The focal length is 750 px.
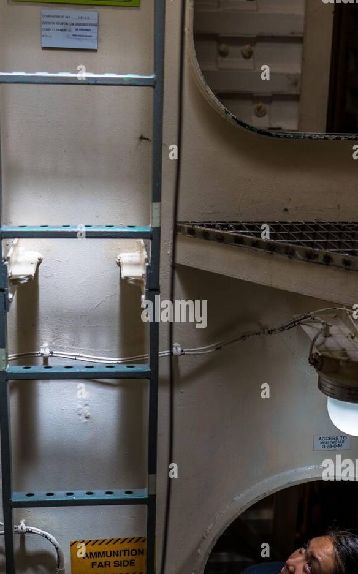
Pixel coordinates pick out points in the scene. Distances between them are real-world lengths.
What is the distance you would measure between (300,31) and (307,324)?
133 cm

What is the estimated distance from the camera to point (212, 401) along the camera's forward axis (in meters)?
2.48

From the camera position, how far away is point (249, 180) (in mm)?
2356

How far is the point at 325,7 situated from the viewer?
10.1 feet

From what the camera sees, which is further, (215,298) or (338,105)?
(338,105)

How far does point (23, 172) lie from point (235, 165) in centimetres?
65

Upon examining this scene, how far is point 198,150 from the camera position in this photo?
2.31 m

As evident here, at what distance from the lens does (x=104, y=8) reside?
2.22 m

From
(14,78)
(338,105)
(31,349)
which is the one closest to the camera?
(14,78)

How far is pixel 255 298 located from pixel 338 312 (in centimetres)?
27

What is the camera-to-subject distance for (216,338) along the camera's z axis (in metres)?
2.44

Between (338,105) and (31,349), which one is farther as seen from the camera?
(338,105)

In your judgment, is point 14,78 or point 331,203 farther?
point 331,203

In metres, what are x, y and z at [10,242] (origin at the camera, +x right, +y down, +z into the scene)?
(-0.53, -0.14, 2.34)

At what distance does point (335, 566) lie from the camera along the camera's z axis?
2.13 meters

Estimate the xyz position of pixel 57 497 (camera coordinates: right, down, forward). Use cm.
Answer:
(-37, 65, 226)

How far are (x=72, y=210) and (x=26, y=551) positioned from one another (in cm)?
117

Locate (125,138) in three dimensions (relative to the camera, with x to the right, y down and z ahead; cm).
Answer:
(-16, -45, 230)

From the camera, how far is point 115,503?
226 centimetres

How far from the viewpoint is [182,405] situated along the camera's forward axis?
2.45 metres

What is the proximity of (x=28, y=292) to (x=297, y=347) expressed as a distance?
0.91 metres

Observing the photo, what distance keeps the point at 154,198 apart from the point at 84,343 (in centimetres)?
54

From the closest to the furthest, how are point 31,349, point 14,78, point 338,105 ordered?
1. point 14,78
2. point 31,349
3. point 338,105
